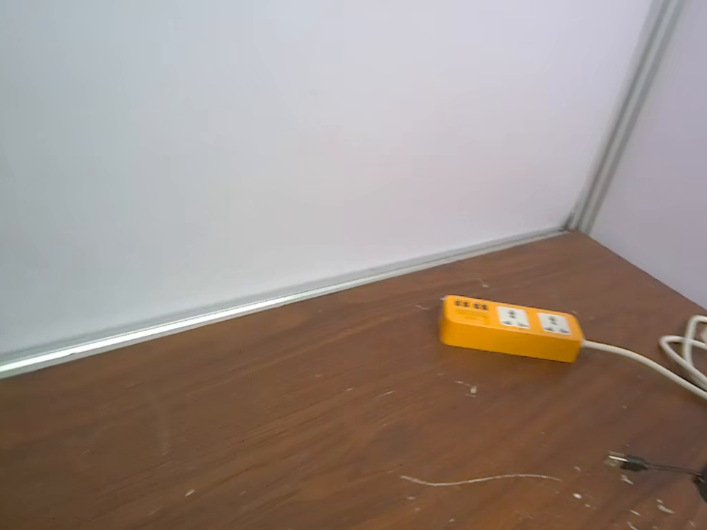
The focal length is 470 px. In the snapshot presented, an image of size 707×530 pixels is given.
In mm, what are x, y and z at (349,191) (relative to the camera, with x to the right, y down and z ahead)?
(0, -73, 547)

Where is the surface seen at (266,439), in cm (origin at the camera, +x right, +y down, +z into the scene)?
(-6.6, 13.3, 39.2)

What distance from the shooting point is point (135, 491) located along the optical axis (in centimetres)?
35.2

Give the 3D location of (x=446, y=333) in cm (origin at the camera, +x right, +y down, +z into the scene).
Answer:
(10.4, 7.2, 50.5)

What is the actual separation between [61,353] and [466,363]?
0.367 metres

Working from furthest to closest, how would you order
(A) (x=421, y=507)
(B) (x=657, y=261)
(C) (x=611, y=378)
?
1. (B) (x=657, y=261)
2. (C) (x=611, y=378)
3. (A) (x=421, y=507)

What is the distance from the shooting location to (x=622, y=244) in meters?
0.748

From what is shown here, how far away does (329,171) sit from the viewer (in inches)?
20.58

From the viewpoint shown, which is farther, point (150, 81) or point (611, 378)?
point (611, 378)

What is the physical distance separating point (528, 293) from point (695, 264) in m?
0.288

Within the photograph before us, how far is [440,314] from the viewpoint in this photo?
54.9 cm

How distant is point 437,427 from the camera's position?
41.3 cm

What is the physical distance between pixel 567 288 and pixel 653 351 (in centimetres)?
13.8

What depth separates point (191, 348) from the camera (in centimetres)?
46.9

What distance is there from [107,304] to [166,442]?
0.154 meters

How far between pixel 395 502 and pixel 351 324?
0.202m

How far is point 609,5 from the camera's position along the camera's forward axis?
60.0cm

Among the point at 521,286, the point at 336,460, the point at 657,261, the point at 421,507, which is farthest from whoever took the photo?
the point at 657,261

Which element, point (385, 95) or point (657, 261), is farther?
point (657, 261)

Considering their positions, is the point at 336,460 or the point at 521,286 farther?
the point at 521,286

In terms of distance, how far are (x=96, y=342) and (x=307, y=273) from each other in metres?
0.211

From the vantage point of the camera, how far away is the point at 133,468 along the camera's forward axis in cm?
36.6

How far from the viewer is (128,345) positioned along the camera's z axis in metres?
0.467
